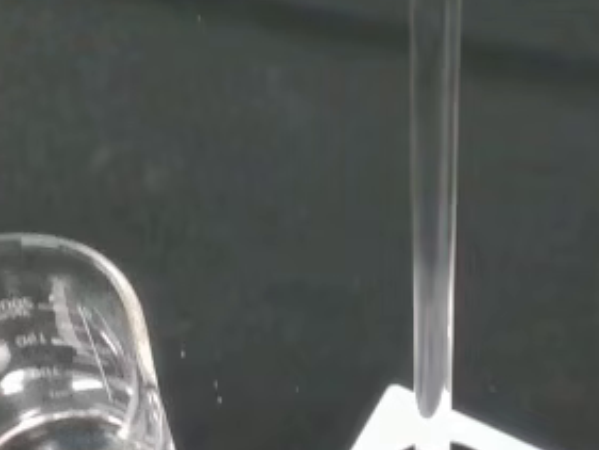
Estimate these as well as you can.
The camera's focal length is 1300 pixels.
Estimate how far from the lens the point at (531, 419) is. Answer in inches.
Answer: 15.4
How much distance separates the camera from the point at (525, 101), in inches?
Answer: 18.4
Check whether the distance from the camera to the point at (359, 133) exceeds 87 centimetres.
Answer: no
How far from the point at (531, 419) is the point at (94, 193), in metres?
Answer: 0.168
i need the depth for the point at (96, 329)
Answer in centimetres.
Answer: 33.7
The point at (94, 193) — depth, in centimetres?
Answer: 45.3
